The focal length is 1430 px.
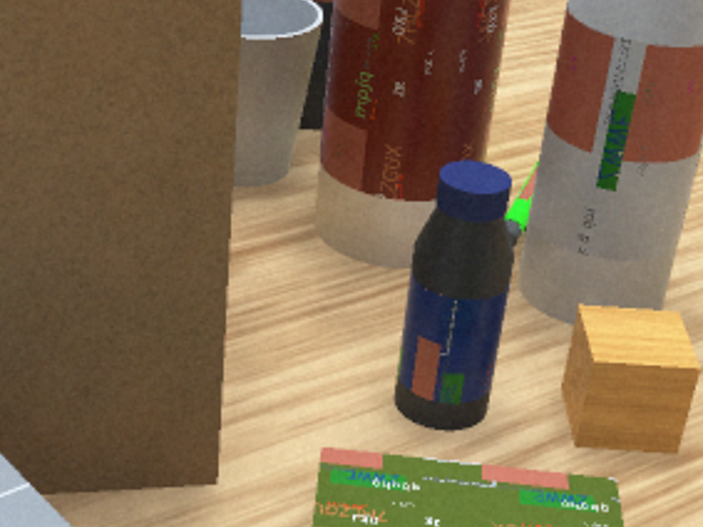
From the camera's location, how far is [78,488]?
0.572m

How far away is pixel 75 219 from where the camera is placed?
0.511 meters

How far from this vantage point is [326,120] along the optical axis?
2.455 feet

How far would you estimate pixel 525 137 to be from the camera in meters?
0.913

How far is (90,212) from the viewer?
51.1cm
